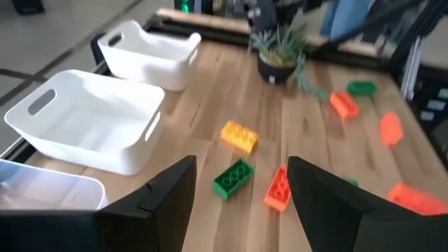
Question: How long is the green block located at (233,177) please?
[A] 0.042 metres [B] 0.069 metres
Answer: B

Question: narrower than 0.02 metres, the yellow block located at (238,135)?
[A] No [B] Yes
Answer: A

Question: Guess how far the green block located at (233,177) is from the lens.
[A] 1.554 metres [B] 0.171 metres [C] 0.745 metres [D] 0.357 metres
Answer: D

Question: Find the true width of the green block located at (233,177).
[A] 0.055 metres [B] 0.022 metres [C] 0.035 metres [D] 0.014 metres
Answer: C

Question: Range to the yellow block located at (238,135)?
[A] 0.415 metres [B] 0.108 metres [C] 0.212 metres
Answer: A

